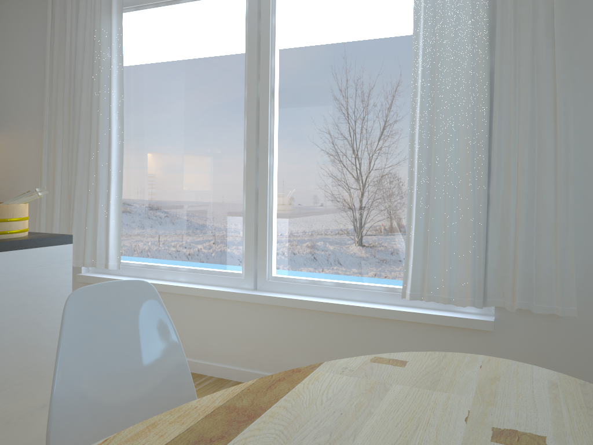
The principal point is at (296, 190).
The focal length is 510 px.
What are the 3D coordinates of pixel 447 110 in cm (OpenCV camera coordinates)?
(74, -39, 250)

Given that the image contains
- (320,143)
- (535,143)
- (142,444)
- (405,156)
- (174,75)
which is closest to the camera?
(142,444)

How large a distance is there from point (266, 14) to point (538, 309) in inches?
86.2

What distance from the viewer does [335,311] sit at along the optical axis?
279cm

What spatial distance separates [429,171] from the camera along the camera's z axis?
2590 millimetres

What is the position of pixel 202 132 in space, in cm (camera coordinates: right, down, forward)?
(-61, -37, 332)

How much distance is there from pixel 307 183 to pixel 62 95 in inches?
75.6

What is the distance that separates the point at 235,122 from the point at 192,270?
1.00m

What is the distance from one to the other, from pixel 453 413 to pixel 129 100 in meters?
3.13

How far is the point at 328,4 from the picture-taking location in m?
2.96

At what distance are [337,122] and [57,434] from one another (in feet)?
6.96

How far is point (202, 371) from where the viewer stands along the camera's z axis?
319 centimetres

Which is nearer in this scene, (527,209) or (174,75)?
(527,209)

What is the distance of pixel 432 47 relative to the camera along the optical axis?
2.60 meters

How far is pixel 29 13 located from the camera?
151 inches

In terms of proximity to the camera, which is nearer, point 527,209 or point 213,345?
point 527,209

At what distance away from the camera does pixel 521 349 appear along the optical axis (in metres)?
2.45

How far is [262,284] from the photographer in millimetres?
3097

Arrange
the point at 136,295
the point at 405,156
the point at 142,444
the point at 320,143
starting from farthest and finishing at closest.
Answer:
the point at 320,143 > the point at 405,156 > the point at 136,295 > the point at 142,444

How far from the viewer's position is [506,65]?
242 centimetres

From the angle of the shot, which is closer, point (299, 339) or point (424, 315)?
point (424, 315)

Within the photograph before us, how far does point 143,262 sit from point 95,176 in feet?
2.18

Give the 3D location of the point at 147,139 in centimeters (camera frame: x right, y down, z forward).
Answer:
(-101, -35, 350)
